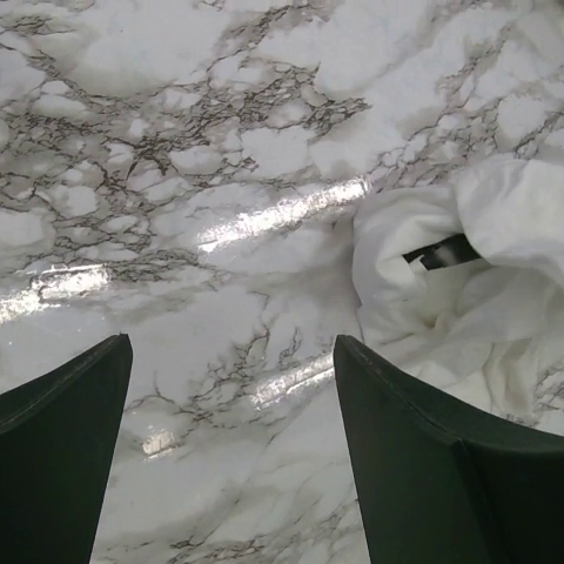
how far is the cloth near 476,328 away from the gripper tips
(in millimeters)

247

